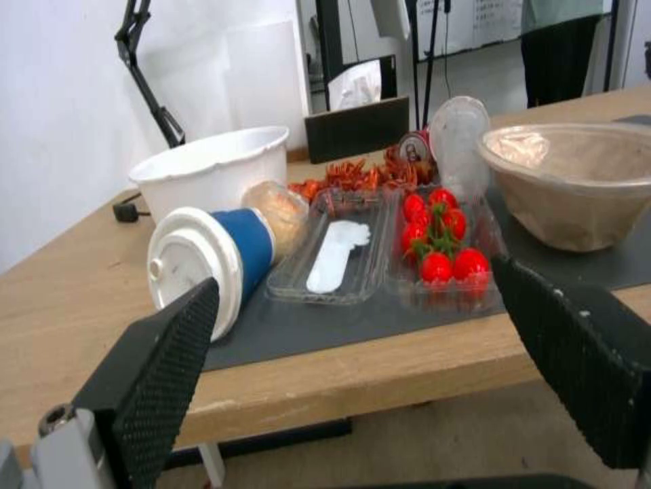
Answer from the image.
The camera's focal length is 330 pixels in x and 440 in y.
Tell me the distance between the camera and the spot at pixel x=489, y=426.
a: 672 millimeters b: 1538 millimeters c: 1017 millimeters
=> c
between the spot at pixel x=58, y=223 and the spot at pixel x=432, y=201 which is further from camera
a: the spot at pixel x=432, y=201 b: the spot at pixel x=58, y=223
=> b
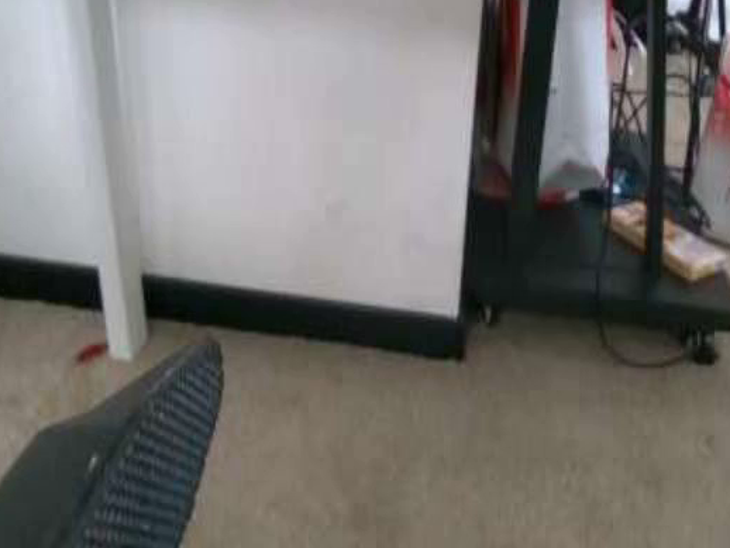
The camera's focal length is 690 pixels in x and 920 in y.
Tell me the distance between the camera and the spot at pixel x=47, y=499.
a: 126 millimeters b: 295 millimeters c: 83 millimeters d: 193 millimeters
=> c
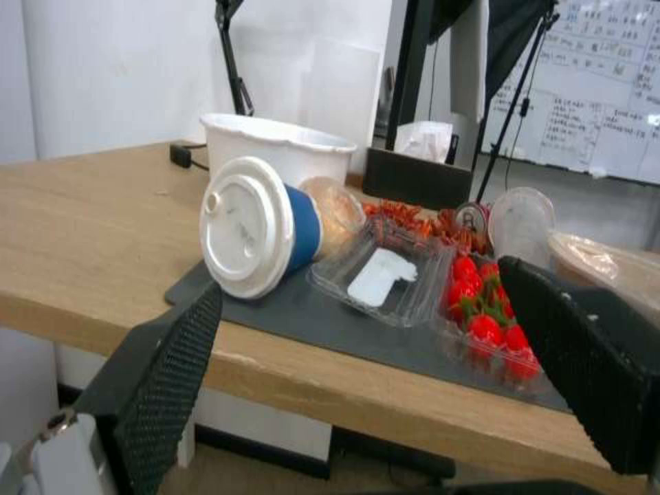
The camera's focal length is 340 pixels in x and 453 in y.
Tell me the distance between the camera and the spot at pixel x=245, y=412.
a: 1013 millimeters b: 4766 millimeters c: 2197 millimeters
=> a
